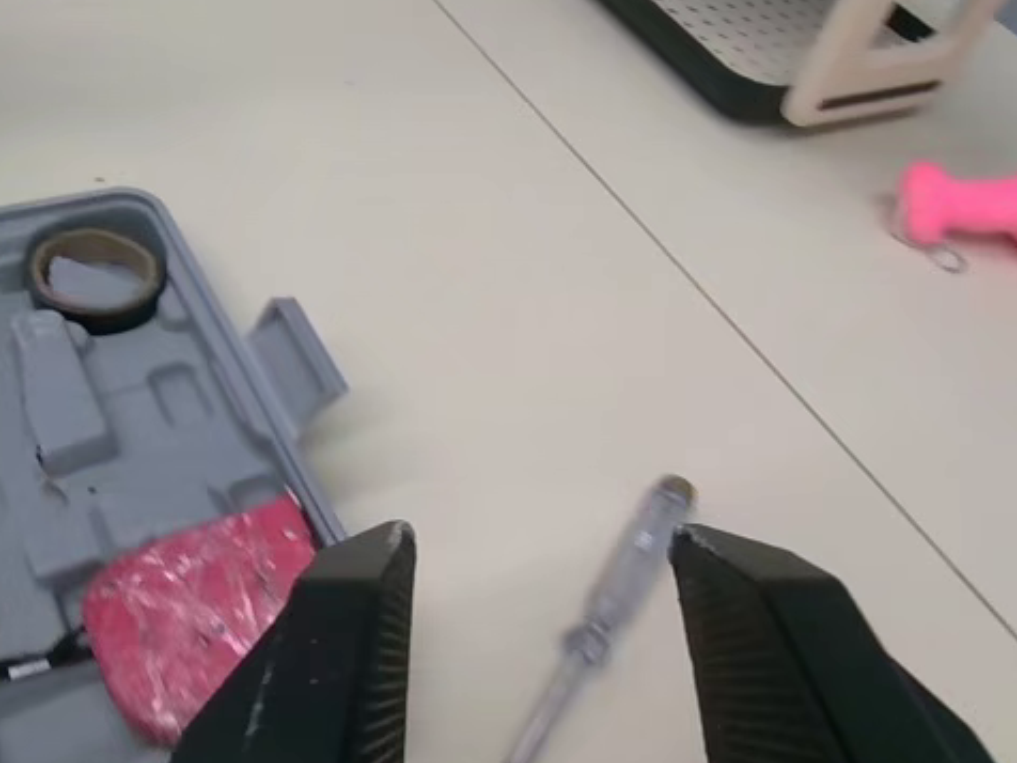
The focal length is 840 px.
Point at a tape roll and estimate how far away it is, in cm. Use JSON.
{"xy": [97, 313], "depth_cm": 25.2}
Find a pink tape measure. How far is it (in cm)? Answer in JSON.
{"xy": [206, 610], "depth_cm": 20.1}
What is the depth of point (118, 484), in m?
0.230
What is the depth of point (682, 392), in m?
0.303
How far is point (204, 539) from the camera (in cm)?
21.2
